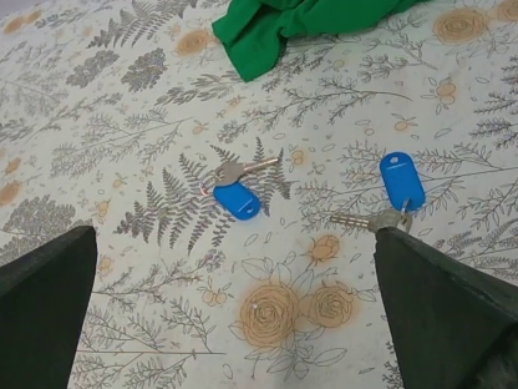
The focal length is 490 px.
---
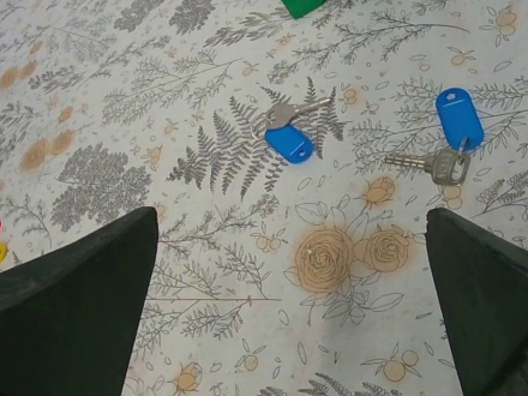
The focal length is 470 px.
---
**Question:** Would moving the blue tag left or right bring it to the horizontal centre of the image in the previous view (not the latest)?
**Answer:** Left.

